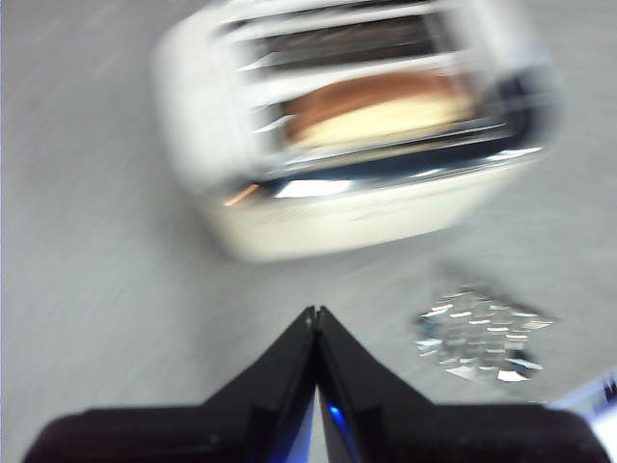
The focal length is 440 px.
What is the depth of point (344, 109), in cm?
26.9
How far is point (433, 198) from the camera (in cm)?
31.3
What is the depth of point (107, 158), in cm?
45.4
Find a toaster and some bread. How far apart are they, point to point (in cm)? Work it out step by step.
Toaster: pixel (277, 200), depth ≈ 26.2 cm
Bread: pixel (395, 105), depth ≈ 26.9 cm
Gap in the image plane ≈ 9.3 cm
Depth gap = 26.9 − 26.2 = 0.7 cm
Distance = √(gap in the image plane² + depth gap²) = √(9.3² + 0.7²) = 9.3 cm
